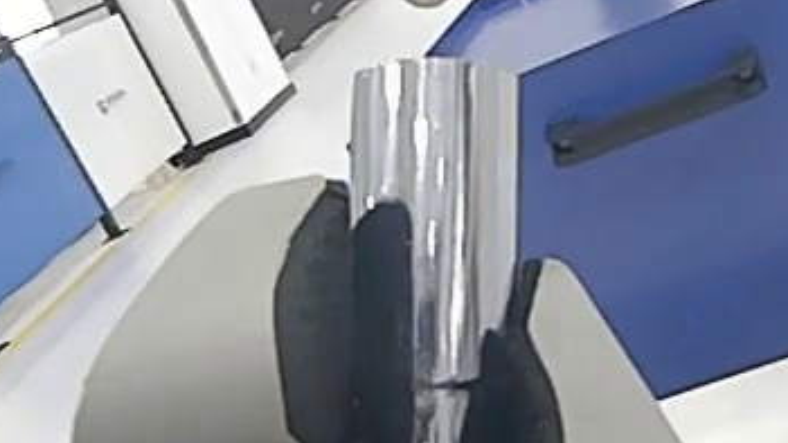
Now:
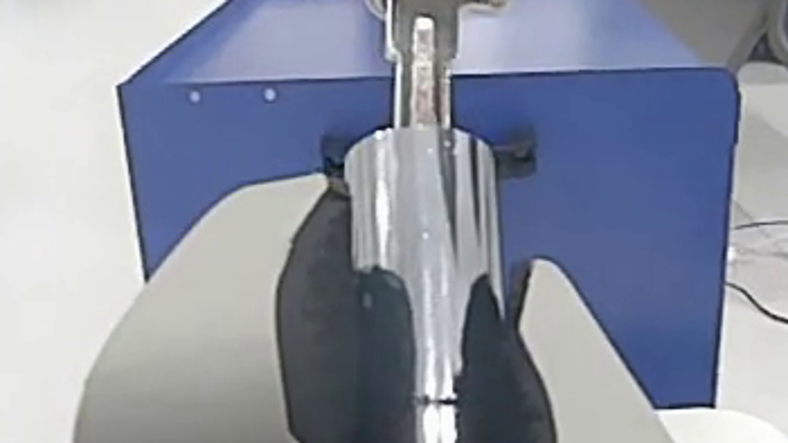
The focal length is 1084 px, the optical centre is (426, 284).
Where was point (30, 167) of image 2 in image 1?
hidden
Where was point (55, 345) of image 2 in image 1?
hidden
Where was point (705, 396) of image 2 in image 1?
out of view
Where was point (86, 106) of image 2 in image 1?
hidden
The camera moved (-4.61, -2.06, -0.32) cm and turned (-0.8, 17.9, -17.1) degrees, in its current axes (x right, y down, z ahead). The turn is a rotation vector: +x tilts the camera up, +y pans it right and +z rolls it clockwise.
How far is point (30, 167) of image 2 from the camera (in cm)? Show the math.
In image 1: hidden, so can't triangulate
Estimated depth ≈ 328.1 cm
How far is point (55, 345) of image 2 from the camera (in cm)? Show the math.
In image 1: hidden, so can't triangulate
Estimated depth ≈ 218.8 cm
